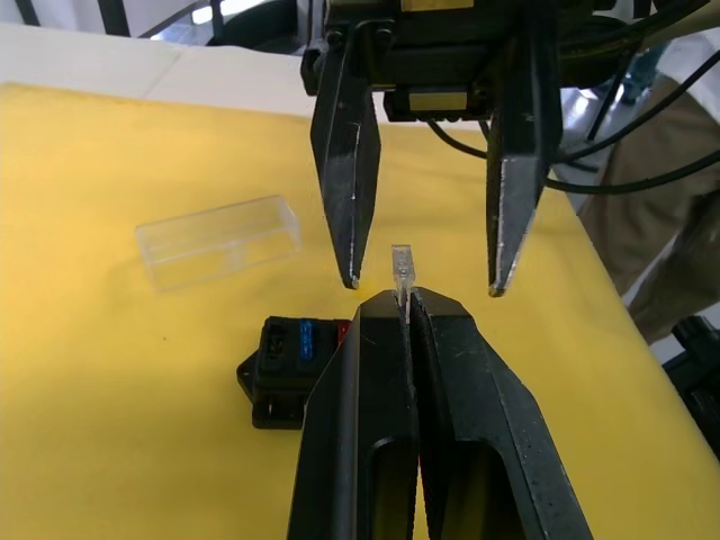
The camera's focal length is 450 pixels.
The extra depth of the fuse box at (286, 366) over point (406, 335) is 124 mm.
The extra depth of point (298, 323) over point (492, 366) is 143 mm.
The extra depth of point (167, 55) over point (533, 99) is 442 mm.
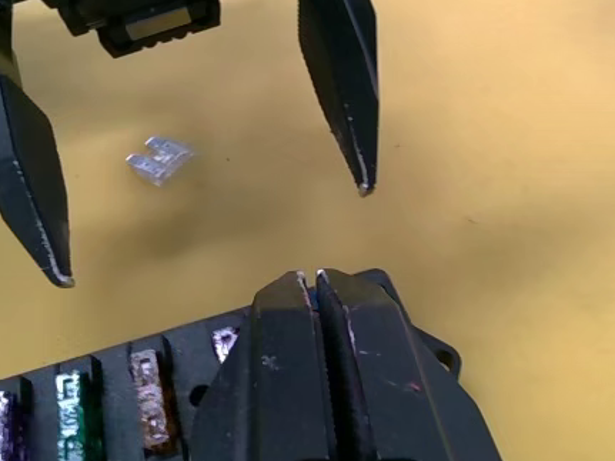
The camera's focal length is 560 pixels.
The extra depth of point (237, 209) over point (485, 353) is 35 mm.
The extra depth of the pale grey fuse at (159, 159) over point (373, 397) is 123 mm.
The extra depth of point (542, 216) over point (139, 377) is 48 mm.
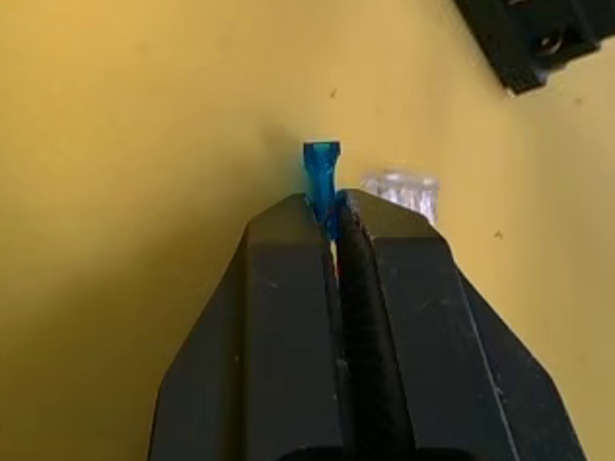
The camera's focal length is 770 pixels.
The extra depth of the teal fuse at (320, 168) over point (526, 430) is 39 mm.
